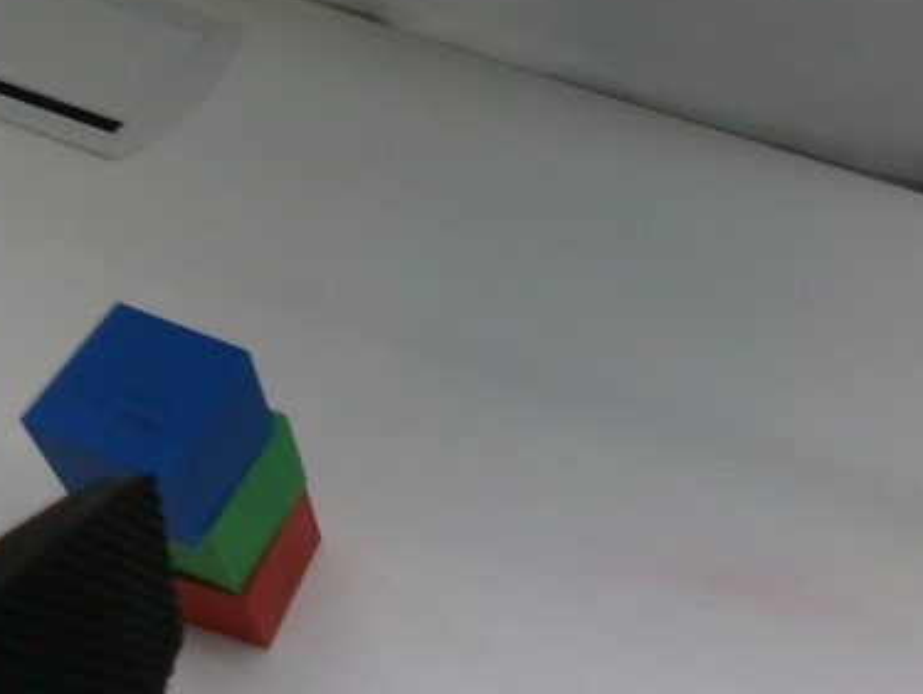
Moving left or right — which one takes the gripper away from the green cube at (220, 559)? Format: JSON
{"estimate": "right"}
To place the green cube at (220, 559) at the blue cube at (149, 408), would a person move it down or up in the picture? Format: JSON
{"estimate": "up"}
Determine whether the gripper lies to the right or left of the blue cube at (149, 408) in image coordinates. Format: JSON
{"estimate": "right"}
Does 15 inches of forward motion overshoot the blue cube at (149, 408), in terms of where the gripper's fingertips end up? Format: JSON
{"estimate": true}
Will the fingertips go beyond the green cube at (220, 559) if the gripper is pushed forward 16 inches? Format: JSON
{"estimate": true}
